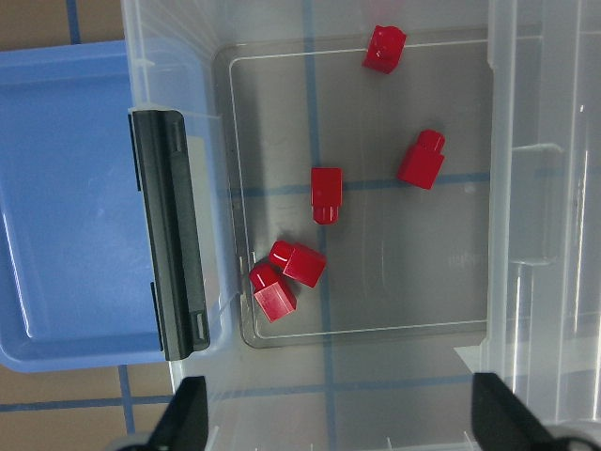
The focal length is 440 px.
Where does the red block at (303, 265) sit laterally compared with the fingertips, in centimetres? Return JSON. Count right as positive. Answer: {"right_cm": -1.4}
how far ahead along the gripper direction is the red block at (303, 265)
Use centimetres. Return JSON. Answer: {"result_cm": 28.0}
